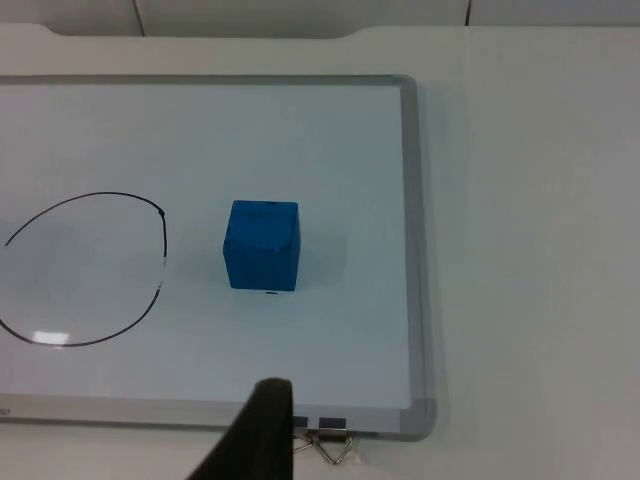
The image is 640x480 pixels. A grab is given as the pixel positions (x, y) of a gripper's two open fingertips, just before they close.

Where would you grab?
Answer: [[219, 246], [311, 252]]

